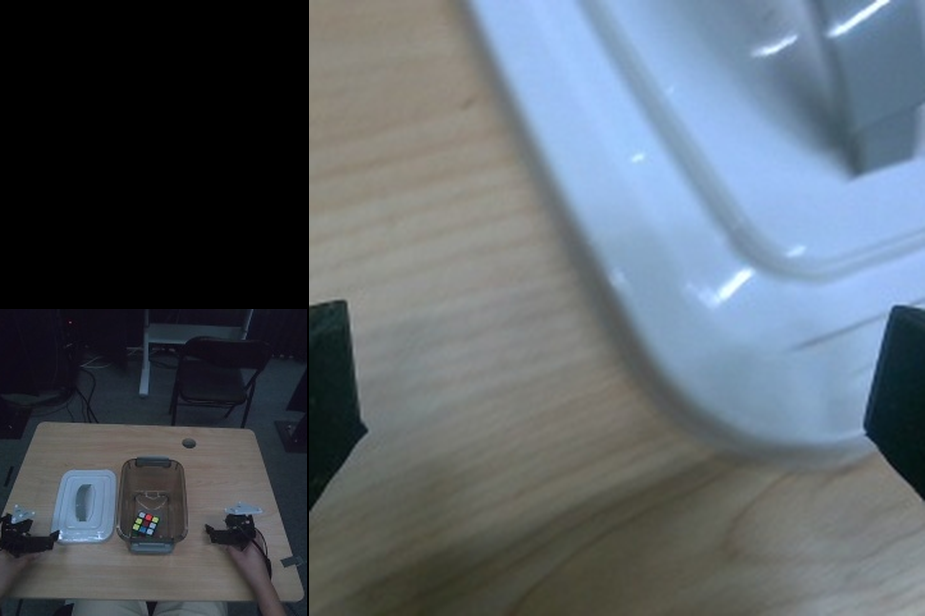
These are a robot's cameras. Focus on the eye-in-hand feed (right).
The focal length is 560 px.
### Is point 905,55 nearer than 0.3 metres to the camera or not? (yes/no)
yes

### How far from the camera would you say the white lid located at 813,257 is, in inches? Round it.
approx. 6 inches

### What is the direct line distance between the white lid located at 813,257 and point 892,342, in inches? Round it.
approx. 2 inches

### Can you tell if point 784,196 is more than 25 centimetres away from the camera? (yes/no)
no

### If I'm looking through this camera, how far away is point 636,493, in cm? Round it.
approx. 12 centimetres

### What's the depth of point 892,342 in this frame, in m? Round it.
approx. 0.09 metres

